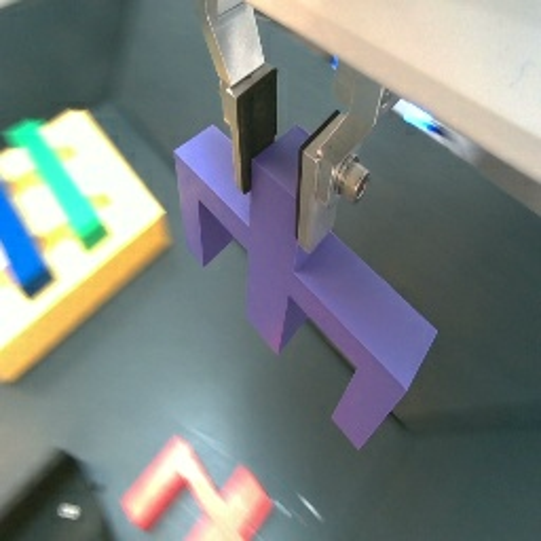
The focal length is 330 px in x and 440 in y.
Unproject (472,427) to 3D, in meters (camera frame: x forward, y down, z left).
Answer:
(0.333, 0.121, -0.212)

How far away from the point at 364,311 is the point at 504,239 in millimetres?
240

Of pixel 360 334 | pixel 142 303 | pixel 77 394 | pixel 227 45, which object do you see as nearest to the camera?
pixel 227 45

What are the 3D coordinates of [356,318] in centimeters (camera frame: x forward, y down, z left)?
(15.2, 1.7, -4.2)

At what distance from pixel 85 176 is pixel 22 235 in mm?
110

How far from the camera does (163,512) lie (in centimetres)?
33.1

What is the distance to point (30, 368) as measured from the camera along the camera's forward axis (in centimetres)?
39.4

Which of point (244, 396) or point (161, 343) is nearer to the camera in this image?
point (244, 396)

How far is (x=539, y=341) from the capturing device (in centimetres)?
29.8

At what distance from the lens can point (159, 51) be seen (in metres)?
0.548

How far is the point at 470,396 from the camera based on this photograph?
1.087ft

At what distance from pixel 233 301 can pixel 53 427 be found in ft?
0.761

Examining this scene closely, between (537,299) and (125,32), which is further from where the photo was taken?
(125,32)

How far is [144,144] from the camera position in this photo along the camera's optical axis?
1.864 ft

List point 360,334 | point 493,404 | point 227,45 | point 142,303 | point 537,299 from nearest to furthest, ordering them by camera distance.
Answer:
point 227,45
point 360,334
point 537,299
point 493,404
point 142,303

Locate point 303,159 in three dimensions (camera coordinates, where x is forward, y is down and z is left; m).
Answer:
(0.114, -0.029, -0.013)

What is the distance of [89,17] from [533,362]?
70.7 cm

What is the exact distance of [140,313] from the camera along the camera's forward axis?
0.429 meters

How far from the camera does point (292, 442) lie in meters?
0.365

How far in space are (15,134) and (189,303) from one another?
0.300 metres

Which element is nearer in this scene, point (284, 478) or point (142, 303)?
point (284, 478)

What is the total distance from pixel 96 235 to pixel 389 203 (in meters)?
0.344

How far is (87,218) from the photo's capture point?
1.287 feet
